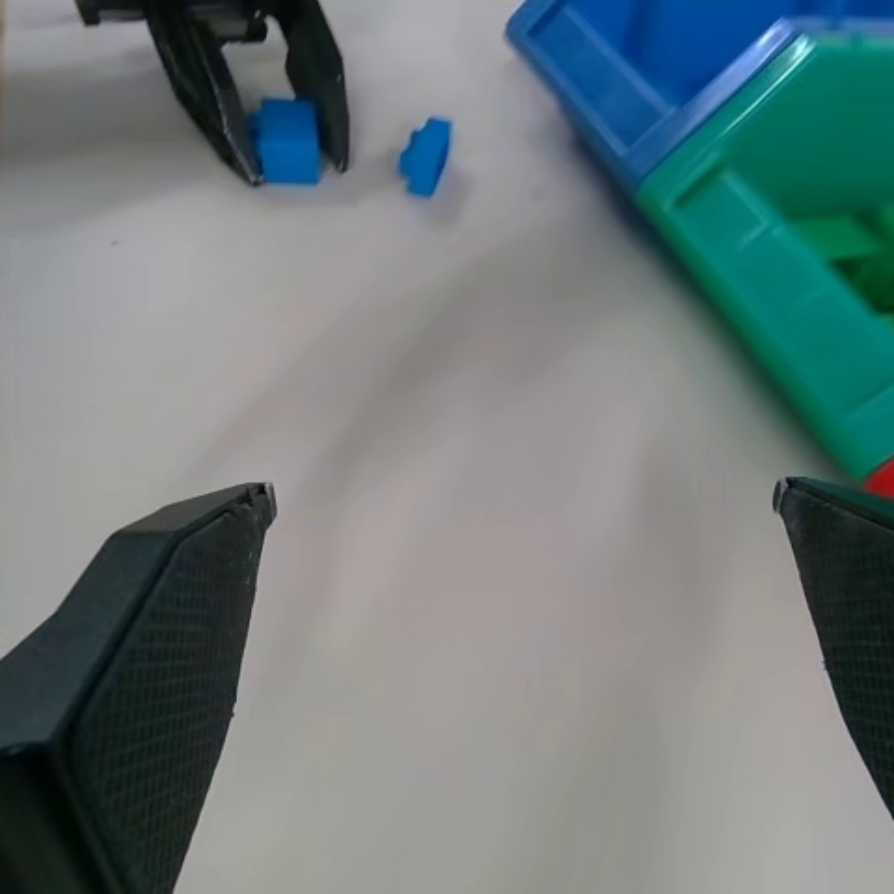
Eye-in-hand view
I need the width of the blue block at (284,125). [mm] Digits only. 20
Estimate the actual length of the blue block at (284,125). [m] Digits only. 0.029
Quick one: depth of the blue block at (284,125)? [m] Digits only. 0.248
